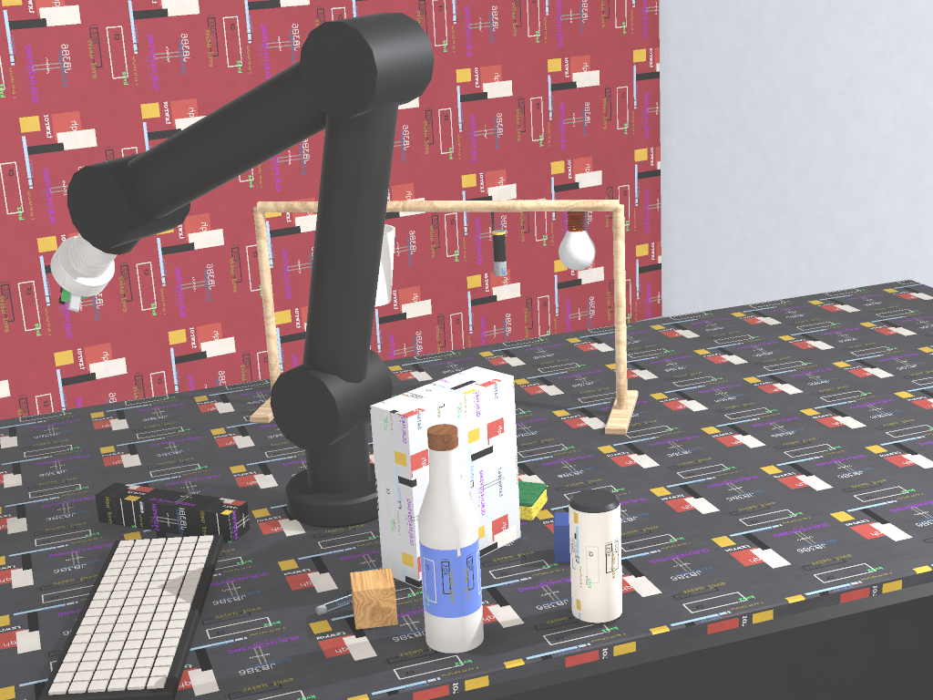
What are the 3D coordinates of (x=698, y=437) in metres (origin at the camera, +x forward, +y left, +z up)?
(1.929, -0.323, -0.122)

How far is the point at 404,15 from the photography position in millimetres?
1573

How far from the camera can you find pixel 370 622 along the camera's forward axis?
1461mm

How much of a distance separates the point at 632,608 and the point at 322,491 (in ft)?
1.462

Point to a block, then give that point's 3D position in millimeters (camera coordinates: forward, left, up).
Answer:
(374,598), at (1453, 97, -260)

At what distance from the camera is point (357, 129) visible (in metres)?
1.544

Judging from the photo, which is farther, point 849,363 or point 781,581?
point 849,363

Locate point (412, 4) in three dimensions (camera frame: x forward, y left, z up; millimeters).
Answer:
(4859, 190, 1213)

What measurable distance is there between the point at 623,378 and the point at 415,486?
0.581 m

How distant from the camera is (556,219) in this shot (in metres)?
5.360

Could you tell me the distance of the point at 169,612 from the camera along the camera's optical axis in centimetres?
148.6

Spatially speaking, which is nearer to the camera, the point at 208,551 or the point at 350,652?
the point at 350,652

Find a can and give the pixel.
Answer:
[595, 556]

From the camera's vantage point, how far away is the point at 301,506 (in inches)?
67.35

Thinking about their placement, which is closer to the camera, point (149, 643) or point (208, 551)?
point (149, 643)

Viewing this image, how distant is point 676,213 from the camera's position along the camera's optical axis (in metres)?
5.497

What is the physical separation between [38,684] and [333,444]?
465 mm

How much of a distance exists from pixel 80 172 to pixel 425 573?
70.7 centimetres

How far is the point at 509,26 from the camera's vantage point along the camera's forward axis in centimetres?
506.2
